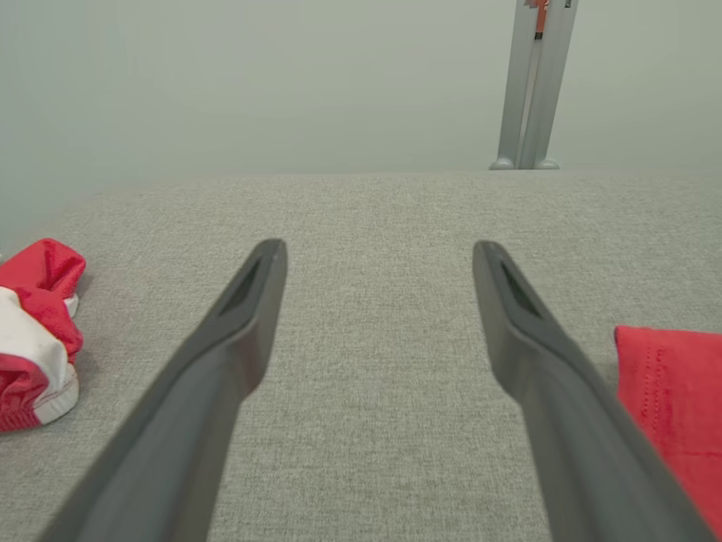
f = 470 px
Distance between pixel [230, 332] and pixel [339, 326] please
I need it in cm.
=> Straight line: 19.3 centimeters.
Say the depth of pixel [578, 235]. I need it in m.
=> Roughly 0.328 meters.
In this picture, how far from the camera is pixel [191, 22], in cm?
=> Around 61.9 centimeters.
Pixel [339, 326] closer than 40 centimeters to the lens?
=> Yes.
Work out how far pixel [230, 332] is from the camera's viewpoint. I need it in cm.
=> The depth is 7.9 centimeters.
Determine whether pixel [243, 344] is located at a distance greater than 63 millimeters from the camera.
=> Yes.
